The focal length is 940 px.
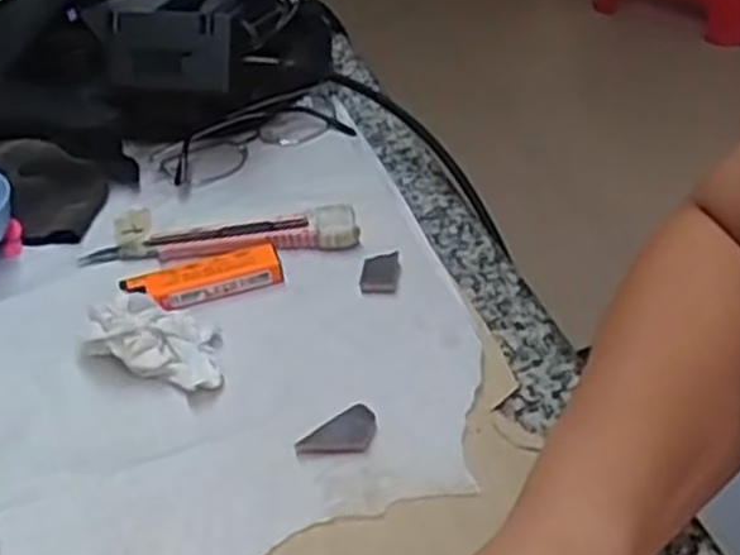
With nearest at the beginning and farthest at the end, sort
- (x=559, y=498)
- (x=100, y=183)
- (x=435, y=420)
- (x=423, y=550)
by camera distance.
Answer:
(x=559, y=498) < (x=423, y=550) < (x=435, y=420) < (x=100, y=183)

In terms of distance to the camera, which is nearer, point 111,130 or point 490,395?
point 490,395

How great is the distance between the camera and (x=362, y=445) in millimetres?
388

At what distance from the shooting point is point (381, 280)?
47.2cm

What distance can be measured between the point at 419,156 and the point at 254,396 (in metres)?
0.21

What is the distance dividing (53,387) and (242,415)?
95mm

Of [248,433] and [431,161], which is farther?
[431,161]

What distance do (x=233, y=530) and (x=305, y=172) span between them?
253 millimetres

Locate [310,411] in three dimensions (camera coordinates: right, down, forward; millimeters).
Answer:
(-26, 58, 405)

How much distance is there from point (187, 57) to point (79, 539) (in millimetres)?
285

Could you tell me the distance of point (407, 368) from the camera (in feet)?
1.39

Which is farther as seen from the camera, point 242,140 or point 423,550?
point 242,140

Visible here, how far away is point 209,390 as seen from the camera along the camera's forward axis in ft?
1.38

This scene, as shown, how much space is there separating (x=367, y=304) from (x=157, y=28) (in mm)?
212

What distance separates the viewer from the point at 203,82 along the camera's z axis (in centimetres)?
54.3

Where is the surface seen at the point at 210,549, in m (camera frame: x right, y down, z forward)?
(-0.061, 0.104, 0.359)

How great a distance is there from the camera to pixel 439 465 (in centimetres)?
37.9

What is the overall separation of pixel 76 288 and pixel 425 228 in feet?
0.61

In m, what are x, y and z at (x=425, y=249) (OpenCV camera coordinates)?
(0.029, -0.014, 0.486)

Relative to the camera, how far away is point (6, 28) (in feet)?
2.06

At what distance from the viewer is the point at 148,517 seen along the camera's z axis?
14.65 inches

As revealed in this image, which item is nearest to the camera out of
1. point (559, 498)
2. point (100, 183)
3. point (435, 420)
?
point (559, 498)

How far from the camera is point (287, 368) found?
429mm
